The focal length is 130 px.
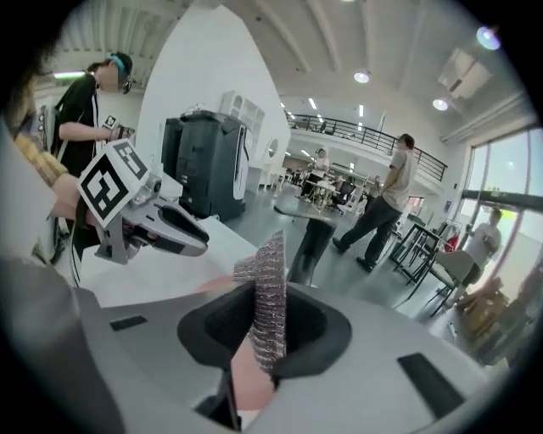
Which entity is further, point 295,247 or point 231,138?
point 295,247

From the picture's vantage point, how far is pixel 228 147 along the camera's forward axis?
3.368ft

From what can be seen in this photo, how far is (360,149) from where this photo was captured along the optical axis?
4227mm

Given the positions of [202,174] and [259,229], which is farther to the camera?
[259,229]

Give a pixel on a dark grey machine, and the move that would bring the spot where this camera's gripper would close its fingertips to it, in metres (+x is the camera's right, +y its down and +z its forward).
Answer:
[209,165], offset (-0.498, -0.492, 0.864)

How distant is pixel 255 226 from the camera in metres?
1.573

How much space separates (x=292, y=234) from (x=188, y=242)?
1.545 m

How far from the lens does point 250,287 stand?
89 mm

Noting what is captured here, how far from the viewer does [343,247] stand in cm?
153.6

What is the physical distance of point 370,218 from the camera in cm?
121.5

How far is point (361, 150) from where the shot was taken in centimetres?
421.5

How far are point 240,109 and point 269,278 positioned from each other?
280.8 cm

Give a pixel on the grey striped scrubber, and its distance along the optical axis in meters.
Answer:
(272, 263), 0.089 meters

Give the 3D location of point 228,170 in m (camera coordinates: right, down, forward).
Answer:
(-0.390, -0.453, 1.154)

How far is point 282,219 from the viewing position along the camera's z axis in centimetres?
203.6

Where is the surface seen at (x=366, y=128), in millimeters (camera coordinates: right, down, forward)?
(3993, -3696, 3859)

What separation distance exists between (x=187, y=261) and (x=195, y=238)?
0.154 meters

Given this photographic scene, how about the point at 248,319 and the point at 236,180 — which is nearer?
the point at 248,319

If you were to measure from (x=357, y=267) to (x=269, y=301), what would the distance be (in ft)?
5.622
